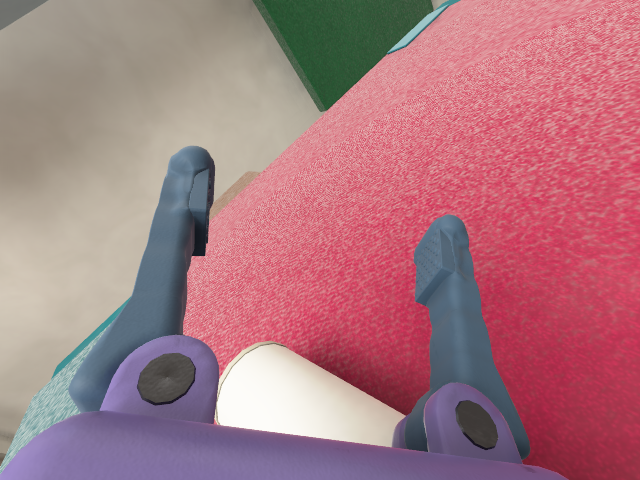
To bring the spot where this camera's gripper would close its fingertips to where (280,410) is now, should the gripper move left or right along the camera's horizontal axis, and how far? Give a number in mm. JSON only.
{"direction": "left", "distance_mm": 24}

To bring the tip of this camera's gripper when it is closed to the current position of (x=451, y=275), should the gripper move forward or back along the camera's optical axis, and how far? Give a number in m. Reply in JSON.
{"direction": "back", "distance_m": 0.029}

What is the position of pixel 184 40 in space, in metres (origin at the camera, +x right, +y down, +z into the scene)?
(-0.828, -1.219, 1.731)

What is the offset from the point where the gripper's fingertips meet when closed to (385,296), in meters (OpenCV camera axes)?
(0.057, 0.067, 0.122)

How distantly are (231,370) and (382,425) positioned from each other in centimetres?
11.4

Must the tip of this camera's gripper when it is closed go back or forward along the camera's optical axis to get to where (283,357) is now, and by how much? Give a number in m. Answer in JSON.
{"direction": "forward", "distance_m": 0.062}

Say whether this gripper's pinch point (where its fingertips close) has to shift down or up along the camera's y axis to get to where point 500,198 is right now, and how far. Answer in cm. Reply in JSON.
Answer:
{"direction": "up", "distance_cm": 2.3}

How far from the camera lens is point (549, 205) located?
0.746ft

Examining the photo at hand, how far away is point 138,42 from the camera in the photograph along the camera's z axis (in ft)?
5.330

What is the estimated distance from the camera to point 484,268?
0.728 feet

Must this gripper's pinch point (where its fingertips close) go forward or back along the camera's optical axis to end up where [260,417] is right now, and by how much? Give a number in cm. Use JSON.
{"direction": "forward", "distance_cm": 2.5}

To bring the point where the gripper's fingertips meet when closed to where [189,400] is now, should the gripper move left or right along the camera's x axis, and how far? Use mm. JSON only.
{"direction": "left", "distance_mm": 25}

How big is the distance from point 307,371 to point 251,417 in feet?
0.132

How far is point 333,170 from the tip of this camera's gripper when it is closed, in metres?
0.397

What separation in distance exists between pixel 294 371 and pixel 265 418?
30 millimetres

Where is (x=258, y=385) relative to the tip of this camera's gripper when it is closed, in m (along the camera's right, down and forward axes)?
(-0.040, 0.106, 0.041)

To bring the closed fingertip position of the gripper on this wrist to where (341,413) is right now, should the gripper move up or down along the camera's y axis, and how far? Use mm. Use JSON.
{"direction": "down", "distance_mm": 102}

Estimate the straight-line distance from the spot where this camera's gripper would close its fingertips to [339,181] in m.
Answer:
0.347

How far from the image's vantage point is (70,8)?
1457mm

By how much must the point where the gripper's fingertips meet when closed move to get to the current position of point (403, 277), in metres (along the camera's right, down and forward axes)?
(0.074, 0.050, 0.126)
